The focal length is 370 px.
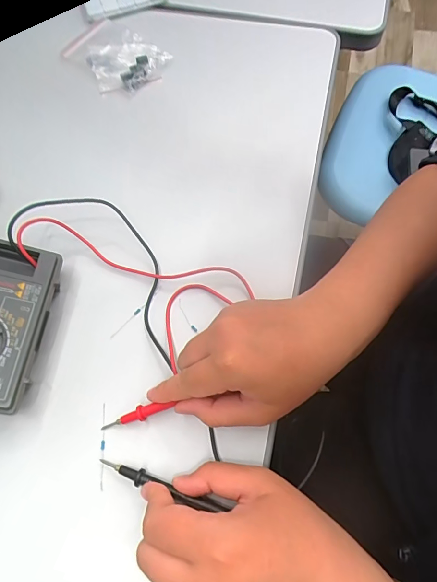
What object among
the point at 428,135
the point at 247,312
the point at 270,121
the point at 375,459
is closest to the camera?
the point at 247,312

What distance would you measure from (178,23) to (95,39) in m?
0.094

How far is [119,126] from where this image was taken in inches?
16.66

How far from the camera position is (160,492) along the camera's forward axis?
22.4 cm

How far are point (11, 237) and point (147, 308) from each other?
0.116m

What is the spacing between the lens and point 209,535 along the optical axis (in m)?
0.184

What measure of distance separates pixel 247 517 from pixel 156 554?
2.08 inches

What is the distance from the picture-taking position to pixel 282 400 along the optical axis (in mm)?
224

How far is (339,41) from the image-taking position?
0.396 meters

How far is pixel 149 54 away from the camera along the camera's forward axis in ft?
1.275

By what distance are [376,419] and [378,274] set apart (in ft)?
0.526

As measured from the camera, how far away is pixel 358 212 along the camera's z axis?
2.175ft

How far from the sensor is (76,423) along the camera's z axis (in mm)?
270

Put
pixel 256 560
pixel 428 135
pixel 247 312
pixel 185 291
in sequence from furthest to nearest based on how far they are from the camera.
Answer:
1. pixel 428 135
2. pixel 185 291
3. pixel 247 312
4. pixel 256 560

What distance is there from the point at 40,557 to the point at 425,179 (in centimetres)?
41.0

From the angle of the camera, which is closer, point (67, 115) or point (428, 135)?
point (67, 115)

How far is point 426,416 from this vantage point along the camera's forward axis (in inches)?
11.64

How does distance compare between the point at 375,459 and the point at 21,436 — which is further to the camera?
the point at 375,459

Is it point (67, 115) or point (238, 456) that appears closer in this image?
point (238, 456)

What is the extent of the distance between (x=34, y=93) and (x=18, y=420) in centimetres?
34.4

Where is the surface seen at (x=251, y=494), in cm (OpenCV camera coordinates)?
(2.0, 12.1, 21.8)

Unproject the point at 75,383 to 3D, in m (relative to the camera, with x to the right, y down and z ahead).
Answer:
(-0.110, 0.071, 0.280)

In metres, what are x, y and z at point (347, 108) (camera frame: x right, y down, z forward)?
(0.224, -0.318, 0.638)
